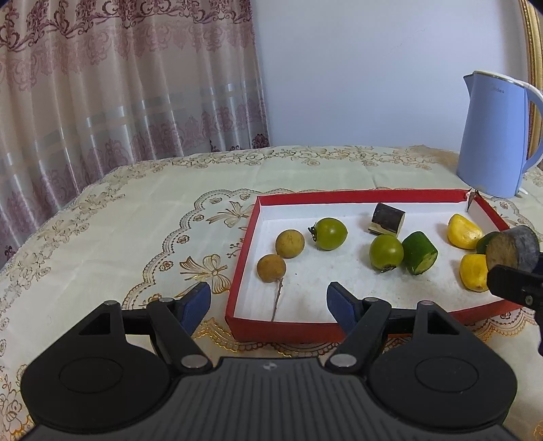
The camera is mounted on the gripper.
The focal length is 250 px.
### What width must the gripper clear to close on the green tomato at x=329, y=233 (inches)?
1.4

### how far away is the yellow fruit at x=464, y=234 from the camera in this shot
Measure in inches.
9.2

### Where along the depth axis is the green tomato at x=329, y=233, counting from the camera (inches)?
10.0

